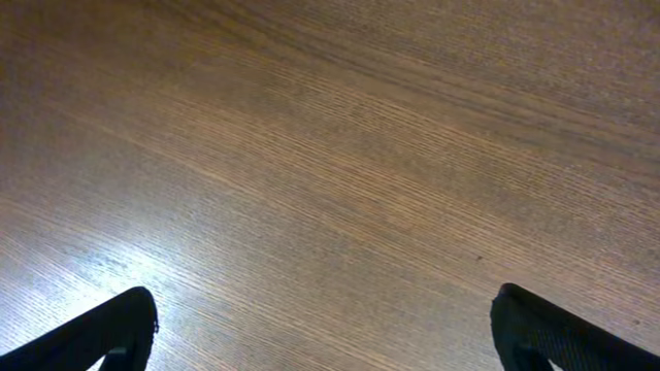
[request] Tell me how far into the scene the point at (616,282) sits, measured from the camera. I need it in m.
[reply] about 0.204 m
[request] Is the point at (349,174) less than 0.4 m from the camera? Reply YES or NO.
[reply] YES
[request] what depth is the point at (18,224) at
I need it in m.
[reply] about 0.262 m
[request] The point at (459,222) — depth (m)?
[reply] about 0.219 m
[request] How far is the point at (349,174) from the point at (616,282) (m)?
[reply] about 0.179 m
[request] Is the camera more than 0.1 m away from the point at (304,93)? Reply YES or NO.
[reply] YES
